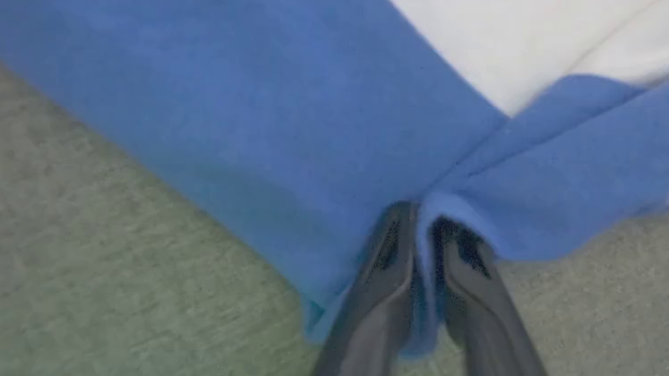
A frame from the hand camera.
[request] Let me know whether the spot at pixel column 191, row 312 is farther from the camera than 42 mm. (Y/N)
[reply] Y.
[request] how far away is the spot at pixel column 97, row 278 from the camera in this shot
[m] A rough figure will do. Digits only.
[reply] 0.09
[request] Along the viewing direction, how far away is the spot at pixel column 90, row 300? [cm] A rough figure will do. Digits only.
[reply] 9
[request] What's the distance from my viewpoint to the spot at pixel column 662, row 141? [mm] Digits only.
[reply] 94
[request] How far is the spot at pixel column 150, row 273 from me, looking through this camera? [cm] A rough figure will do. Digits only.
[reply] 9
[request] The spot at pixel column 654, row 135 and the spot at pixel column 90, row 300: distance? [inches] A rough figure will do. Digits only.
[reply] 5
